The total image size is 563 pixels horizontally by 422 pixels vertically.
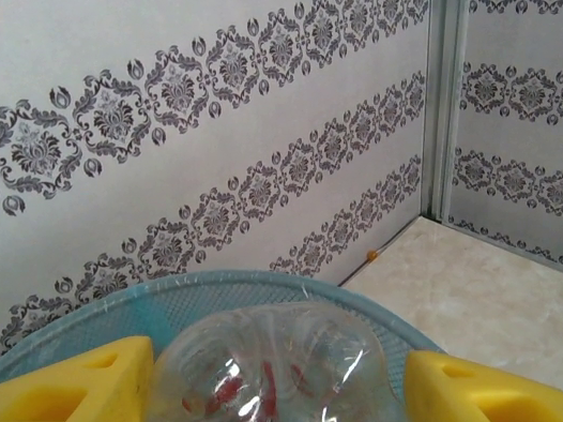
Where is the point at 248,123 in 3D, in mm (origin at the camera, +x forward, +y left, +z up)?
(412, 32, 85)

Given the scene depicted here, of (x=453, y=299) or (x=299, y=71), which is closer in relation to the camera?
(x=299, y=71)

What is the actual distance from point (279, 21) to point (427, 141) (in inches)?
14.13

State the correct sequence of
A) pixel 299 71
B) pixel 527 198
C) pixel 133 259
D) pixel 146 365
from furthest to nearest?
pixel 527 198 → pixel 299 71 → pixel 133 259 → pixel 146 365

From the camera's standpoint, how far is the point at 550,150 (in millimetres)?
562

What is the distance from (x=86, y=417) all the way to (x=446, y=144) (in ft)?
2.205

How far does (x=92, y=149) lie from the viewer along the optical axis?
31.5 cm

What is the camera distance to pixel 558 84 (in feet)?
1.692

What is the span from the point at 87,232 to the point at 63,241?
0.018 m

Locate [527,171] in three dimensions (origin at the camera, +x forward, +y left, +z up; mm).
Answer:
(600, -351, 56)

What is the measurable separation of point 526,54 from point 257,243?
0.409 meters

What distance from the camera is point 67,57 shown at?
0.929ft

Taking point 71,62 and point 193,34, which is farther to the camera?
point 193,34

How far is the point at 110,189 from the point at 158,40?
12.2 cm

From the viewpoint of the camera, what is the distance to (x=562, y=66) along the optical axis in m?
0.504

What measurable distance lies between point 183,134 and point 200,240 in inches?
4.31

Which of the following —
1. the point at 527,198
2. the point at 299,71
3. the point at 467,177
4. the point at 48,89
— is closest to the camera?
the point at 48,89

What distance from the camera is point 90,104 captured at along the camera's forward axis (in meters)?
0.303

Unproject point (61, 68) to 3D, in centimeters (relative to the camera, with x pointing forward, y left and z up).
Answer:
(28.3, 14.9, 9.7)

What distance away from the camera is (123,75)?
313mm

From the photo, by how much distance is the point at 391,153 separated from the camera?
2.009 feet

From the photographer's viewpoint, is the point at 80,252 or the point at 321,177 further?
the point at 321,177

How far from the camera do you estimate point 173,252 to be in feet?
1.314
